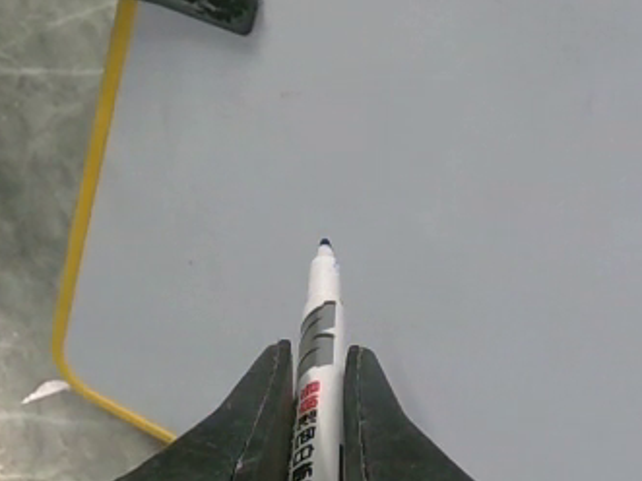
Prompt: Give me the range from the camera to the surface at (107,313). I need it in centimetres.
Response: I'd estimate 32.0 centimetres.

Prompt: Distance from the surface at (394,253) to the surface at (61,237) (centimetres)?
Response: The distance is about 22.1 centimetres.

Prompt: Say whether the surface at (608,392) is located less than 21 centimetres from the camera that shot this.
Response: no

